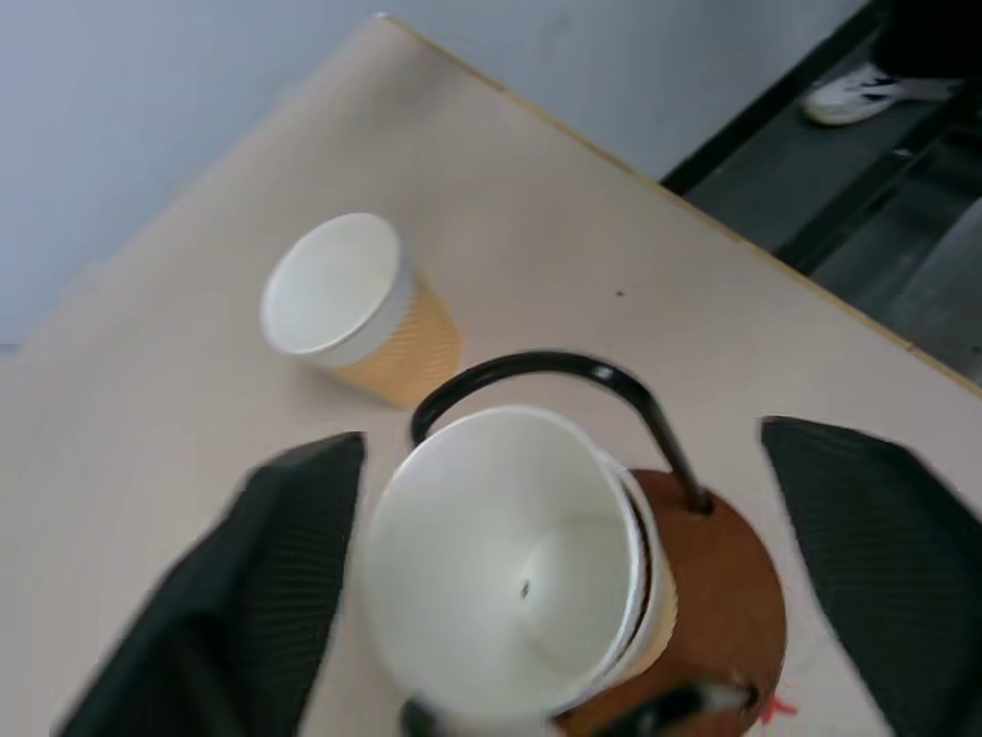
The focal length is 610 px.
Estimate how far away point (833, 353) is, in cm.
24.2
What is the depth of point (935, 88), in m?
1.017
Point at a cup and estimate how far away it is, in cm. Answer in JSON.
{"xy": [329, 300], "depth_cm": 26.9}
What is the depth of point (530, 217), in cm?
33.5
